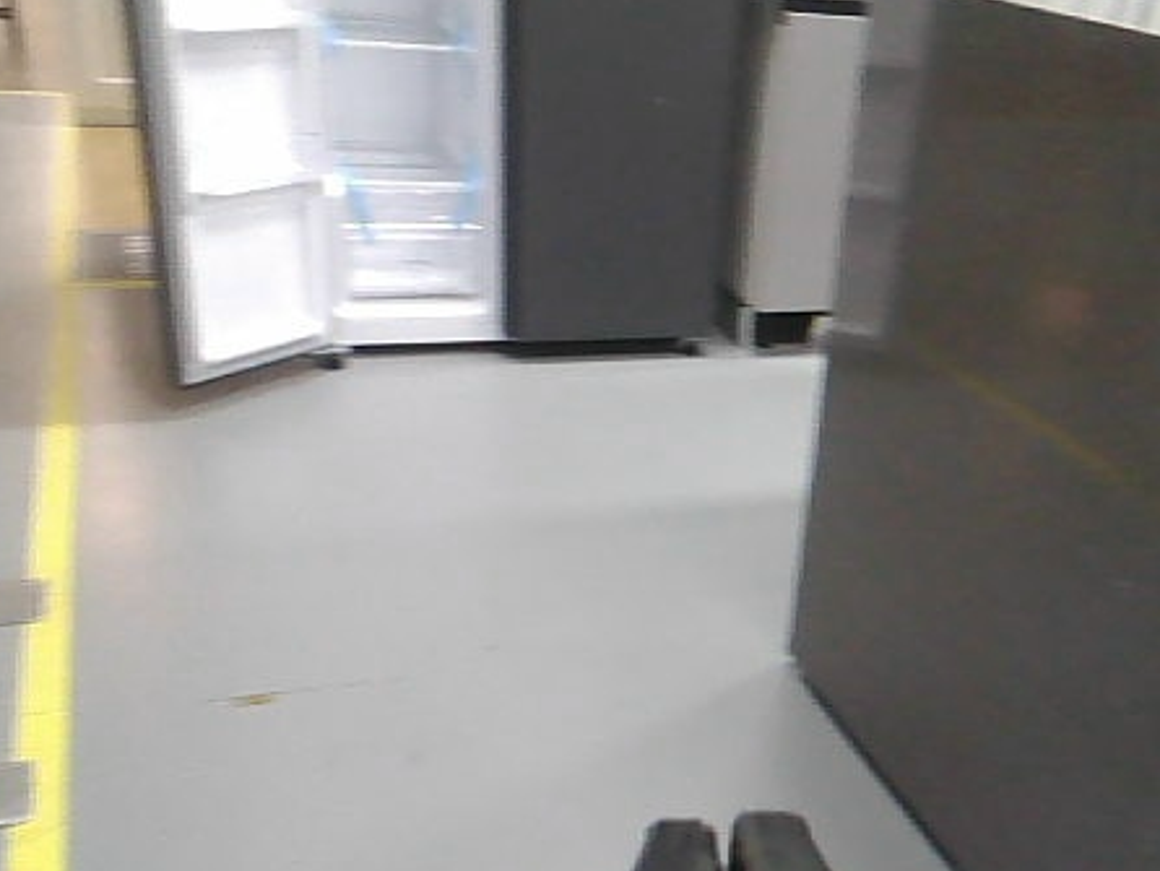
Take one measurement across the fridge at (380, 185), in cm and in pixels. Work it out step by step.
True size ≈ 117.9 cm
Edges: (152, 185), (724, 185)
Size in pixels = 724 - 152 = 572 px
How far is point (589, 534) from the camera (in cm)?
214.4
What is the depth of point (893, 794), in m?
1.605
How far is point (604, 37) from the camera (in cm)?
261.2
